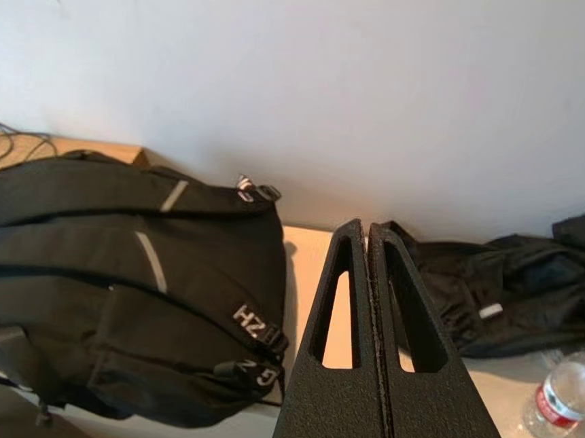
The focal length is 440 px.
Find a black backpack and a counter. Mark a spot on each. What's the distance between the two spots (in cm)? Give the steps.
Black backpack: pixel (92, 285), depth ≈ 48.1 cm
Counter: pixel (308, 247), depth ≈ 80.4 cm
Gap in the image plane ≈ 22.7 cm
Depth gap = 80.4 - 48.1 = 32.3 cm
Straight-line distance = √(gap in the image plane² + depth gap²) = √(22.7² + 32.3²) = 39.5 cm
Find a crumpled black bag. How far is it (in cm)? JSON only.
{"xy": [546, 293], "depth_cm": 61.4}
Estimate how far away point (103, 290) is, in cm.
48.3
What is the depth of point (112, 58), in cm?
63.8
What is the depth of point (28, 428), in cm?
113.9
